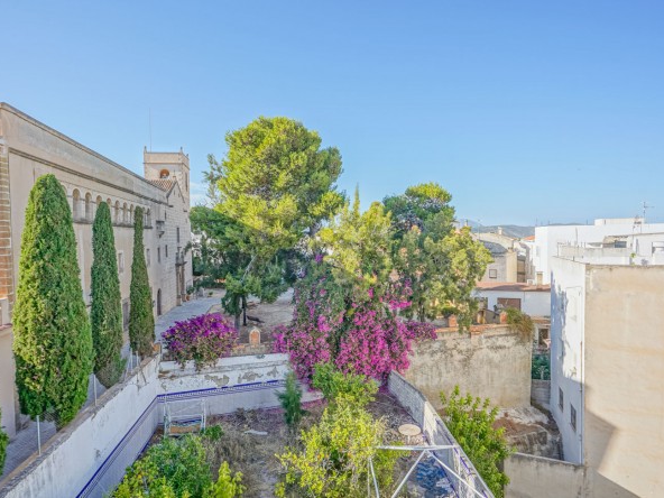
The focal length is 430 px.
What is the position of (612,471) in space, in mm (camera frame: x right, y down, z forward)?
(8142, 6467, 12882)

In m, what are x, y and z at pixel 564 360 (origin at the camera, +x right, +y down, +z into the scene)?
(7.96, 3.83, 15.15)

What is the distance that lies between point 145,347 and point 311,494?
671 centimetres

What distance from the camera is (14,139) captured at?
986cm

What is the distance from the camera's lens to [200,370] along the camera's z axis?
40.0ft

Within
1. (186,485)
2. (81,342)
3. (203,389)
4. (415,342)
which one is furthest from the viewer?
(415,342)

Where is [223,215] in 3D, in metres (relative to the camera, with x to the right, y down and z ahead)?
(-4.50, -1.37, 17.82)

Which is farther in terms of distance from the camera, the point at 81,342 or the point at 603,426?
the point at 603,426

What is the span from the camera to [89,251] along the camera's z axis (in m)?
13.7

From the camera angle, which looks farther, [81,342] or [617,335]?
[617,335]

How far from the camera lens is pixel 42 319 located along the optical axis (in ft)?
26.0

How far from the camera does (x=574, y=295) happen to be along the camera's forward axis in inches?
560

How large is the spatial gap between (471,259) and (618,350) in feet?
17.4

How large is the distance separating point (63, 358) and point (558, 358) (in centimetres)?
1560

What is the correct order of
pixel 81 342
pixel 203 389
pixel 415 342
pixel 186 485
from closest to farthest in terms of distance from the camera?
1. pixel 186 485
2. pixel 81 342
3. pixel 203 389
4. pixel 415 342

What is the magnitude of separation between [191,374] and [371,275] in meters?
6.02

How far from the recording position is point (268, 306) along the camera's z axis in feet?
77.0

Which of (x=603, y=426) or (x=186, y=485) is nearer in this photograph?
(x=186, y=485)

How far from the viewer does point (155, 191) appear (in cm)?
2184

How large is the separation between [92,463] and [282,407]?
552cm

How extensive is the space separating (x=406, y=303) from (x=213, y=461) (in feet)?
25.5

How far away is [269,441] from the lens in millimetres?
10570

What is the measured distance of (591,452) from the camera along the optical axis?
1302cm
